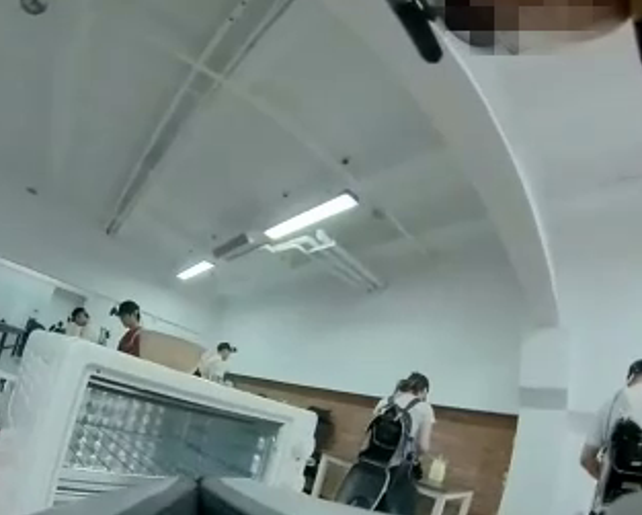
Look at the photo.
**Tell me whether point (216, 321) is closer to the camera than point (364, 433).
(a) Yes (b) No**
b

**What's the z-distance of the oven seen at (140, 423) from the camera?
(a) 0.05 m (b) 0.10 m (c) 0.45 m (d) 0.22 m**
c

**distance from camera to point (232, 165)?
(a) 1.87 m (b) 1.00 m (c) 3.52 m (d) 0.53 m**
c

**Quick one: depth of point (253, 76)?
(a) 1.35 m (b) 2.55 m**
b

**Is point (304, 269) more remote from the camera than point (3, 372)?
(a) Yes (b) No**
a

